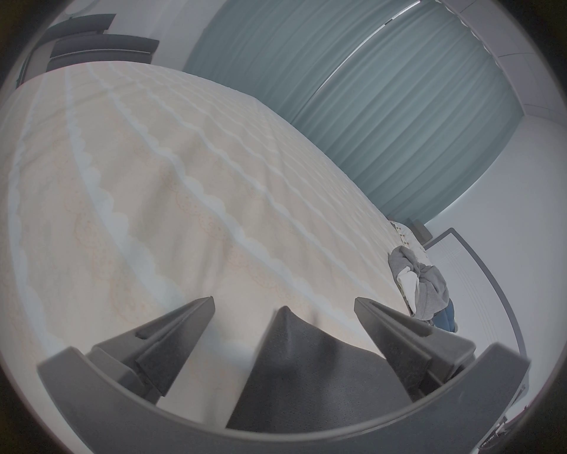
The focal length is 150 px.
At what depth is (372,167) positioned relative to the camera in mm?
1238

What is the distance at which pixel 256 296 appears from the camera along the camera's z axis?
0.105m

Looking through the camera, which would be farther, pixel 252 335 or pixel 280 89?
pixel 280 89

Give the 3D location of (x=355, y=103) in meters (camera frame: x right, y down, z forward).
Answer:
(0.614, -1.054, 1.009)

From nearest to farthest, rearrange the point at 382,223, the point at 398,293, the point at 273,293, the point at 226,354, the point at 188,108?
the point at 226,354 → the point at 273,293 → the point at 188,108 → the point at 398,293 → the point at 382,223

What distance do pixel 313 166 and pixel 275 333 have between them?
18.98 inches

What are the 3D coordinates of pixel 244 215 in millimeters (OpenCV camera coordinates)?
(-37, -12, 149)

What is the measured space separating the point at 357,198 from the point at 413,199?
3.729 ft

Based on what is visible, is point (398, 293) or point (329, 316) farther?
point (398, 293)

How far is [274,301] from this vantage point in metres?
0.111

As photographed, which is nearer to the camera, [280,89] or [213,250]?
[213,250]

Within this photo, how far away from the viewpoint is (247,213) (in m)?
0.152

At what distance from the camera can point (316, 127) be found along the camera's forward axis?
1.217m

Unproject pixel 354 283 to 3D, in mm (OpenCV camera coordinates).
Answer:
(103, 80, 200)

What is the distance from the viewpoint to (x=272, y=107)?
3.994ft

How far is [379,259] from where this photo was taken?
339 millimetres

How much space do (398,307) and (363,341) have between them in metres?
0.194

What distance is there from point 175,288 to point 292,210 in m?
0.166

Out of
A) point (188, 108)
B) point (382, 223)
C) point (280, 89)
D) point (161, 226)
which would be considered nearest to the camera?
point (161, 226)

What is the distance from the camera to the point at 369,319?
0.071 metres

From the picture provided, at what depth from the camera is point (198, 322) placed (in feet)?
0.218

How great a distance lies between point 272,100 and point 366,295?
1.634 m

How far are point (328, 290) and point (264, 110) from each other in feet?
3.085
